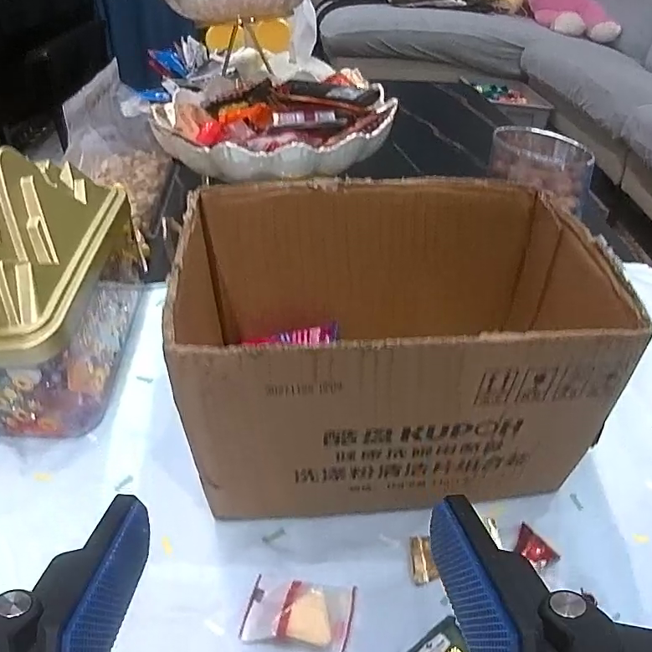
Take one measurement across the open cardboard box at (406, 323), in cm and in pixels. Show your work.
True span ~ 20.8 cm
Edges: (396, 179), (420, 509)
Span in pixels = sqrt((420 - 396)**2 + (509 - 179)**2) = 331 px
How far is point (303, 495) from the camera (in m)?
0.292
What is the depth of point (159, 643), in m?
0.262
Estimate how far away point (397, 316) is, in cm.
38.3
